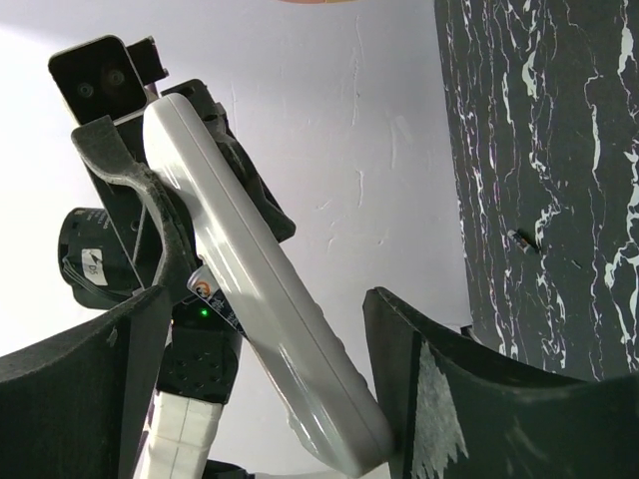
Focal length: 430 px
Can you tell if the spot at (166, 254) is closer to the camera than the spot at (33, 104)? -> yep
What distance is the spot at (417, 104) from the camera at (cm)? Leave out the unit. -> 68.7
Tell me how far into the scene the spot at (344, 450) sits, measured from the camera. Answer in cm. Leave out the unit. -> 10.6
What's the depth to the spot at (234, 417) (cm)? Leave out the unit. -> 76.4
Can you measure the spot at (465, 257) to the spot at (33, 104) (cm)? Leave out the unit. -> 74.9
